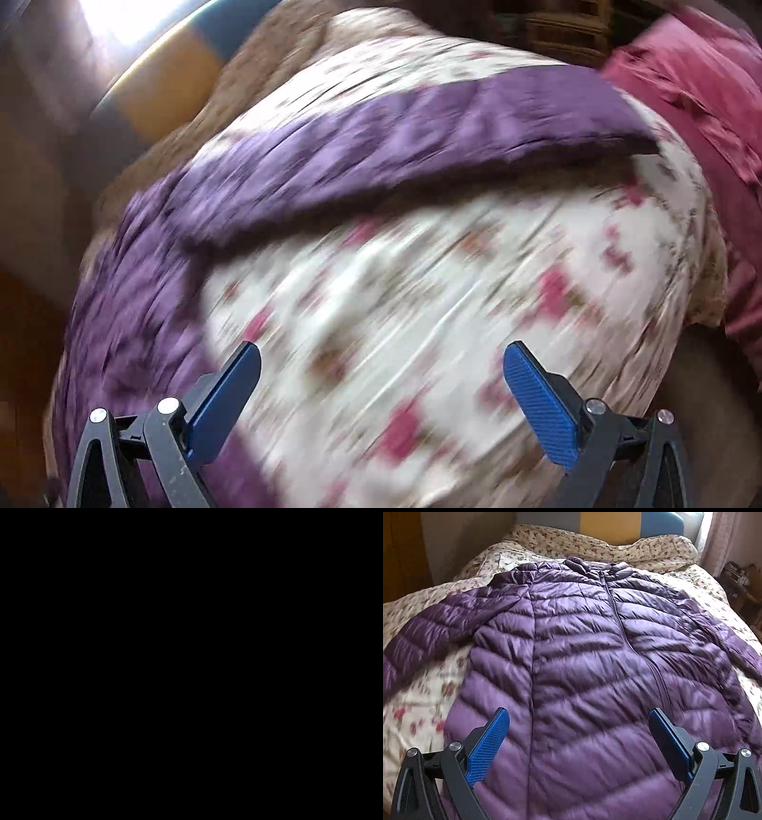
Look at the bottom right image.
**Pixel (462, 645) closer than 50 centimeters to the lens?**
yes

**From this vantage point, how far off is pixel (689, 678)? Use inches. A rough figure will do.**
Looks like 8 inches.

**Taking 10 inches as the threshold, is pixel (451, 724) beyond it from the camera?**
no

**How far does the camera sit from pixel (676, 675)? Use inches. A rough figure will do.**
Approximately 8 inches.

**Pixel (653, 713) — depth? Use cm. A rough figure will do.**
Roughly 10 centimeters from the viewpoint.

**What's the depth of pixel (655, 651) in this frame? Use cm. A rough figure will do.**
I'd say 23 centimeters.

